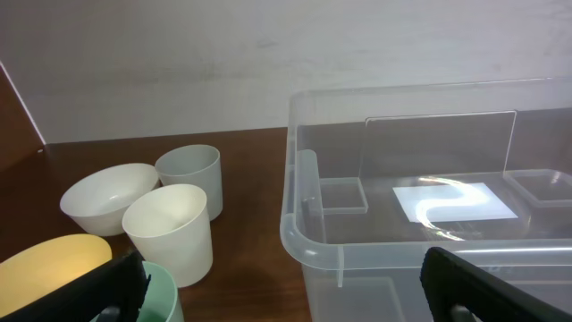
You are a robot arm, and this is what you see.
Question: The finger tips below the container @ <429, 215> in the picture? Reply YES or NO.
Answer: YES.

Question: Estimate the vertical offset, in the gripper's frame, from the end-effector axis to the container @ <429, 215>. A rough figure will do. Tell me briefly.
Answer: You'd move 14 cm down.

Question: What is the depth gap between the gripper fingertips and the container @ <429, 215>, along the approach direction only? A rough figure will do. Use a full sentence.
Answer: The remaining forward travel before the fingers are even with the container @ <429, 215> is 22 cm.

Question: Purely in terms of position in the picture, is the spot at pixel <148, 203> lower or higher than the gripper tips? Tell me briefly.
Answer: The spot at pixel <148, 203> is higher in the picture.

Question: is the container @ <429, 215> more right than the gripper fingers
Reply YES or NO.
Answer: YES

